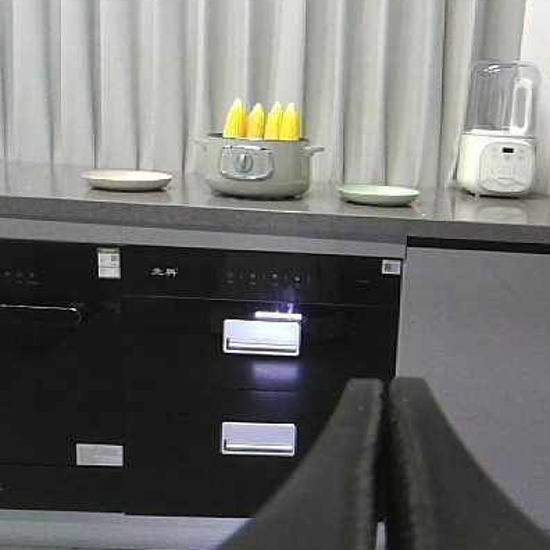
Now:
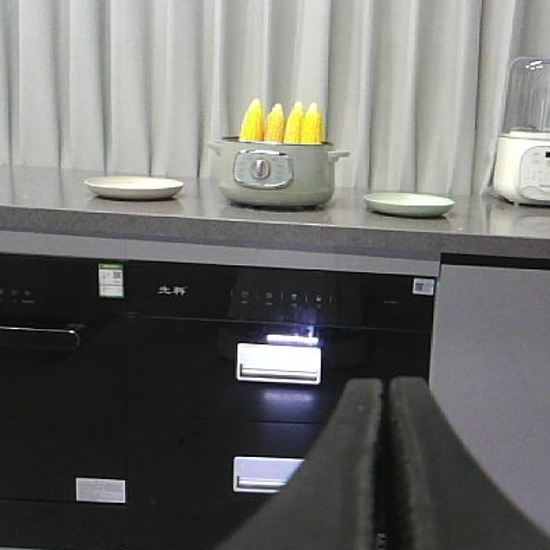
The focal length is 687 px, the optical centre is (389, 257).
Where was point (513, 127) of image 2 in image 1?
[474, 125]
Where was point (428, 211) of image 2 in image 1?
[396, 201]
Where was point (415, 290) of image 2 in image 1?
[384, 271]
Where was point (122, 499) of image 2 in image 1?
[120, 462]
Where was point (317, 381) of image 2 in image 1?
[296, 353]
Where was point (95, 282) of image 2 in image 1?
[94, 265]
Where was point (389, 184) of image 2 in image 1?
[362, 176]
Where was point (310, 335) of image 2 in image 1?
[290, 311]
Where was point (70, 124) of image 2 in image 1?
[61, 122]
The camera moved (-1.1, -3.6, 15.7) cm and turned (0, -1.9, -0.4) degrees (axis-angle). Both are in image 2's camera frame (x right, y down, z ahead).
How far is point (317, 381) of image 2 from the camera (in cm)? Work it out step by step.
In image 1: (296, 353)
Lens distortion: small
With the camera's turn undone = (296, 353) rotated by (0, 1.9, 0.4) degrees = (318, 352)
Parallax in y = 352 − 381 = -29 px
Pixels from centre = 352 − 257 = 95 px
Depth = (focal length × move down − pixels from centre × move ahead) ÷ parallax = (687 × (-3.6) − 95 × 15.7) ÷ (-29) = (-2473.2 − 1491.5) ÷ (-29) = -3964.7 ÷ (-29) = 136.7 cm
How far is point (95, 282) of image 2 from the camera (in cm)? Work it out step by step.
In image 1: (94, 265)
Lens distortion: small
With the camera's turn undone = (94, 265) rotated by (0, 1.9, 0.4) degrees = (121, 263)
Parallax in x = 121 − 95 = 26 px
Pixels from centre = 121 − 389 = -268 px
Depth = (focal length × move right − pixels from centre × move ahead) ÷ parallax = (687 × (-1.1) − (-268) × 15.7) ÷ 26 = (-755.7 − (-4207.6)) ÷ 26 = 3451.9 ÷ 26 = 132.8 cm
